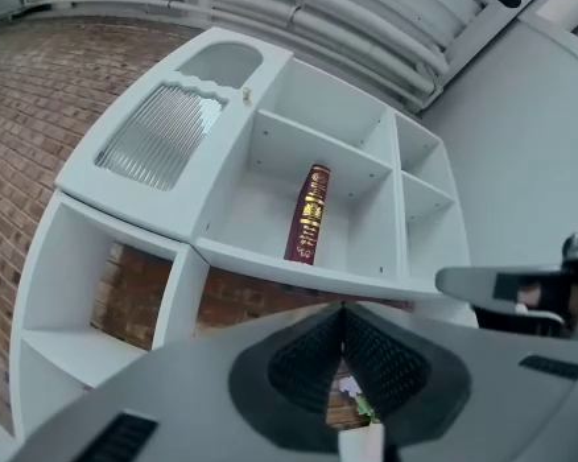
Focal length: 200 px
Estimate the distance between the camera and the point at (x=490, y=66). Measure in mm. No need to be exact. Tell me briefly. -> Its depth is about 560 mm.
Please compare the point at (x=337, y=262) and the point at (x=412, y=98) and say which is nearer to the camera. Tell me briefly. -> Pretty sure it's the point at (x=337, y=262).
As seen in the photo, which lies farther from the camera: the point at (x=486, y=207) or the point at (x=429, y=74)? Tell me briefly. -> The point at (x=429, y=74), I'd say.
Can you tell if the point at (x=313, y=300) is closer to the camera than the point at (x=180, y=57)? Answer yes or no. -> no
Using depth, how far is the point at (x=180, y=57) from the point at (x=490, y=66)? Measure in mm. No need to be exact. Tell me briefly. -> My estimate is 1608 mm.
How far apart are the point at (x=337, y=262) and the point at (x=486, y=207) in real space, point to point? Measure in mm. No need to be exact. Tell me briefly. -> Estimated: 786 mm.
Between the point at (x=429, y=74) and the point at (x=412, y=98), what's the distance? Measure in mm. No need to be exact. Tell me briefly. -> Just about 237 mm.
